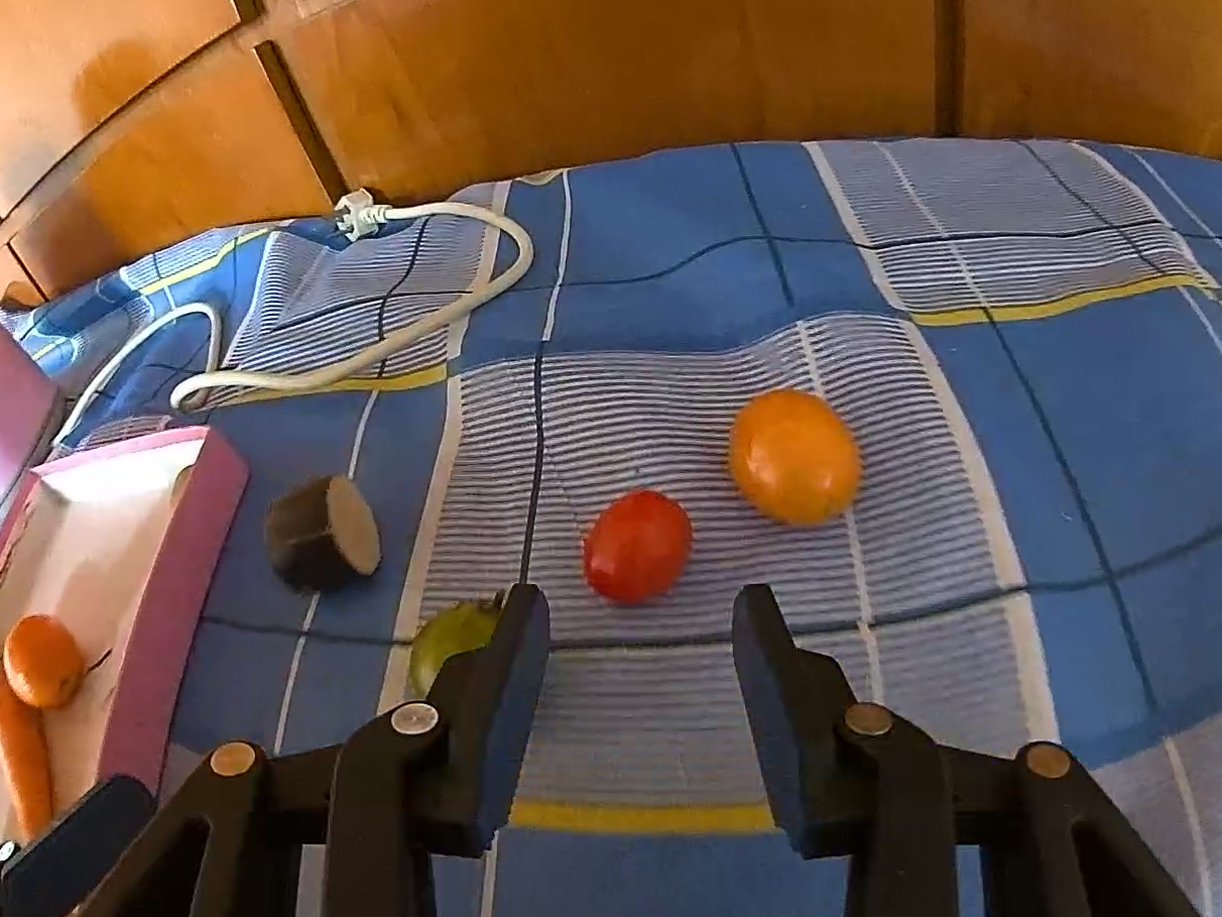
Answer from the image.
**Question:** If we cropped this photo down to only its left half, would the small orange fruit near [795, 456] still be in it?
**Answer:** no

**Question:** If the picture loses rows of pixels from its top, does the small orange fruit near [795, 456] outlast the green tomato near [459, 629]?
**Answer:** no

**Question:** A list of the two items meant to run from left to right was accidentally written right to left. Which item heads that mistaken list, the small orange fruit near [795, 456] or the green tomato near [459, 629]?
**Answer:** the small orange fruit

